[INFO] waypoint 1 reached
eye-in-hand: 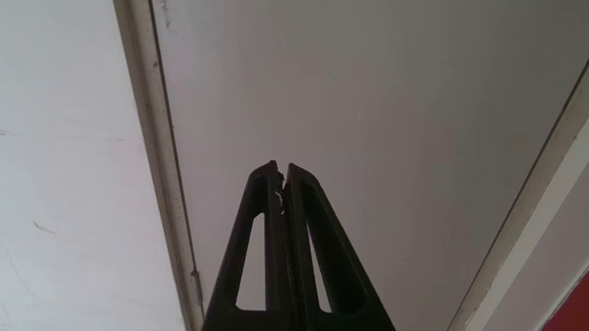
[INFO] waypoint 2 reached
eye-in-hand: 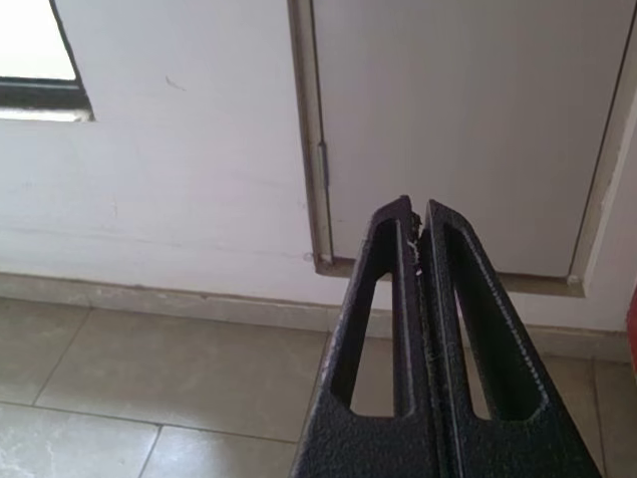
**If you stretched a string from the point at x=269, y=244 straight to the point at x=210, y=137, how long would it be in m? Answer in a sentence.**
The real-world distance between the point at x=269, y=244 and the point at x=210, y=137 is approximately 0.276 meters.

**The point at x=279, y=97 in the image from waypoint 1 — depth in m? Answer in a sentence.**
From the lens, the point at x=279, y=97 in the image from waypoint 1 is about 0.592 meters away.

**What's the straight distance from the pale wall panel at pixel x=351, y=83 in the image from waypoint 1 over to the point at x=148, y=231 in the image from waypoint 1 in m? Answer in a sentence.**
A straight line from the pale wall panel at pixel x=351, y=83 in the image from waypoint 1 to the point at x=148, y=231 in the image from waypoint 1 would be 0.406 meters long.

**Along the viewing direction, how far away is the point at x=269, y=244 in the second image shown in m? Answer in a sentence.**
The depth of the point at x=269, y=244 in the second image shown is 1.407 meters.

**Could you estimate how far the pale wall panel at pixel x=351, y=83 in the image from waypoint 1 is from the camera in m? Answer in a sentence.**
From the lens, the pale wall panel at pixel x=351, y=83 in the image from waypoint 1 is about 0.576 meters away.

